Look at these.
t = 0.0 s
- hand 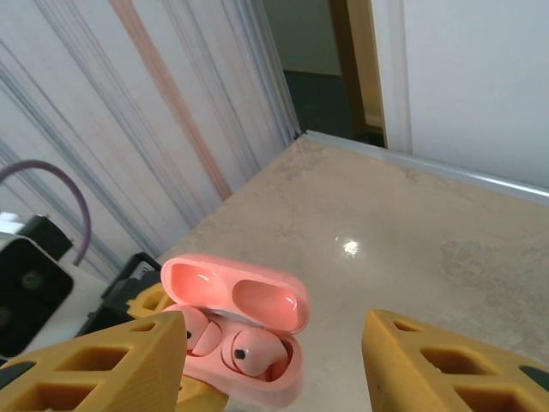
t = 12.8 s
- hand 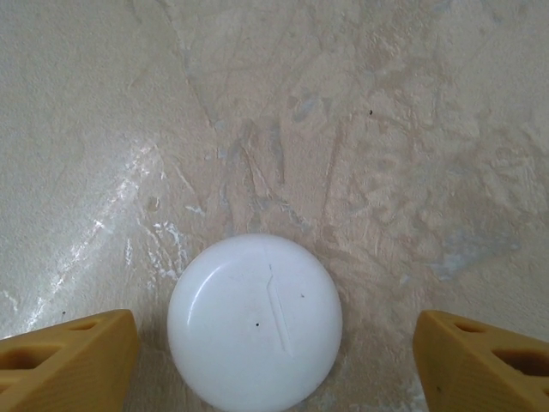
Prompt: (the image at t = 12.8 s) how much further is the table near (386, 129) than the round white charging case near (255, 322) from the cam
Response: Depth-wise, the table near (386, 129) exceeds the round white charging case near (255, 322) by 38 millimeters.

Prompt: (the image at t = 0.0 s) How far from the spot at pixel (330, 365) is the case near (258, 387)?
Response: Measured in 3D, the distance from the case near (258, 387) to the spot at pixel (330, 365) is 382 millimeters.

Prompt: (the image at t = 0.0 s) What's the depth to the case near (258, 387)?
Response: Measured from the camera, the case near (258, 387) is 112 millimeters away.

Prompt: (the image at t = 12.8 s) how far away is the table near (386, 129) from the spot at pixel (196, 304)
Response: The straight-line distance between the spot at pixel (196, 304) and the table near (386, 129) is 91 millimeters.

